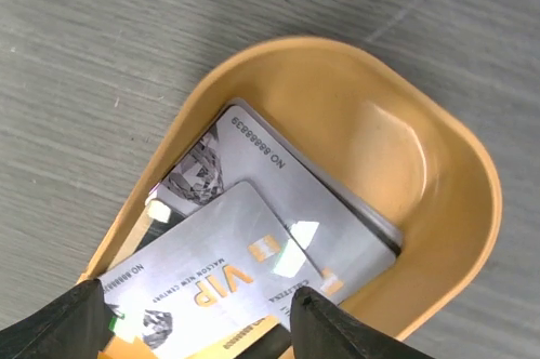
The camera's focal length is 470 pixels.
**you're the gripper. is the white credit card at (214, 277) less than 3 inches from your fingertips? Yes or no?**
Yes

